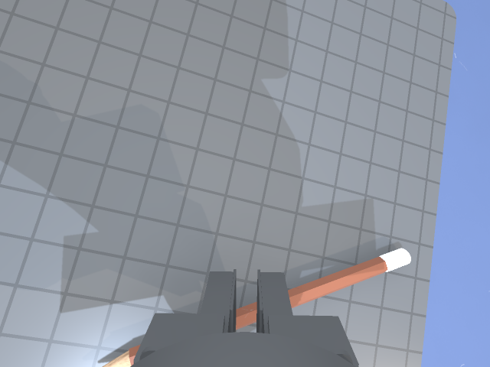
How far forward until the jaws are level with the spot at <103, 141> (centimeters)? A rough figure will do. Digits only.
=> 2
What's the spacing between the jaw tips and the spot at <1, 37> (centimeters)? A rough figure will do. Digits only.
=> 13
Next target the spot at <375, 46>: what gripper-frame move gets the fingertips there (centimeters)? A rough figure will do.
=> 7 right / 10 up / 7 forward
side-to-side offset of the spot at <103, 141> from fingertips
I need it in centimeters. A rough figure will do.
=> 6 left
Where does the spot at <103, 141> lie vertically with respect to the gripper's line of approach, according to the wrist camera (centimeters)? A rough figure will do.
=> 5 up
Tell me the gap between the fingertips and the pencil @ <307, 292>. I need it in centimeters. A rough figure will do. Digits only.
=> 3
